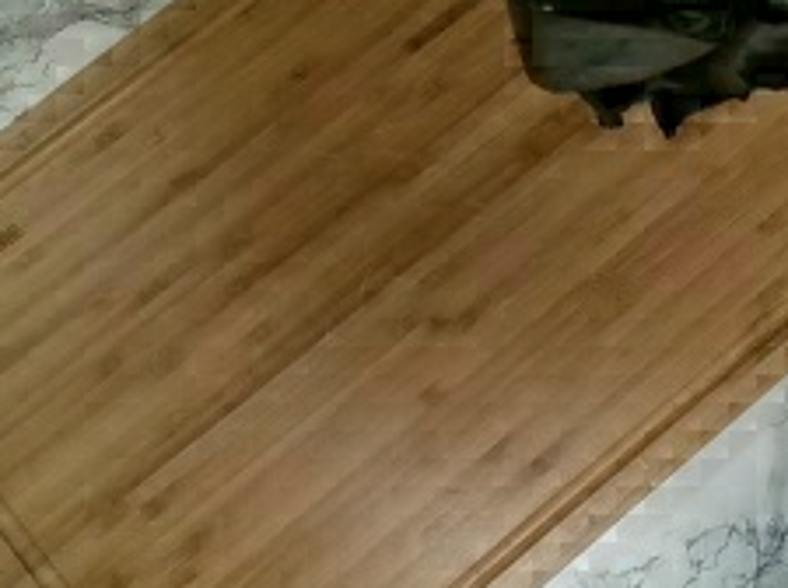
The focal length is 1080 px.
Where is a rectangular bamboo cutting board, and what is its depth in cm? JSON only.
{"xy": [394, 355], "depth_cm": 45.0}
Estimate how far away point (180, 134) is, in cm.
46.9
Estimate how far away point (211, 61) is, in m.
0.474
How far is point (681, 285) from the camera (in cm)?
45.4
